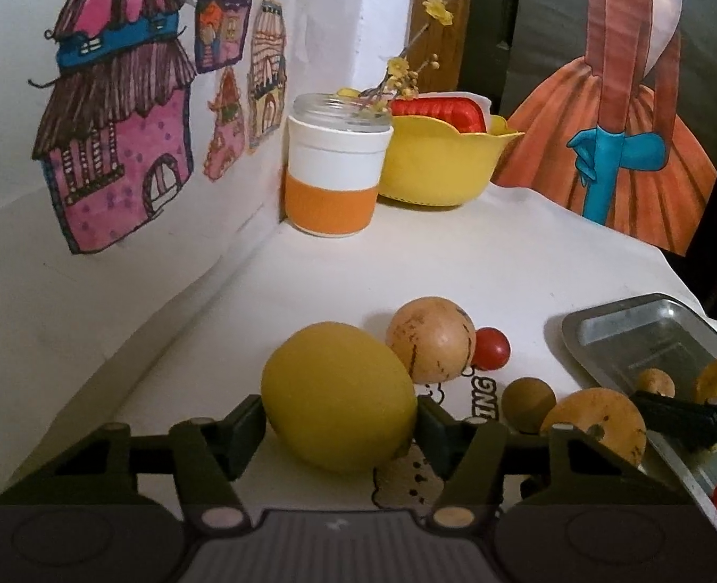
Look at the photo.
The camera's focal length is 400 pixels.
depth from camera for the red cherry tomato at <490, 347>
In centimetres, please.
Around 20.7 cm.
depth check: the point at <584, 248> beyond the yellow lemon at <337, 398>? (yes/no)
Yes.
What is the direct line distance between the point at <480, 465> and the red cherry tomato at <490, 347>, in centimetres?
Around 13.9 cm.
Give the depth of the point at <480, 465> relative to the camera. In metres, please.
Around 0.076 m.
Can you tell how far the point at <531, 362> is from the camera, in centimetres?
Around 22.9 cm.
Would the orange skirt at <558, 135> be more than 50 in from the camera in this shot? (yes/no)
No.
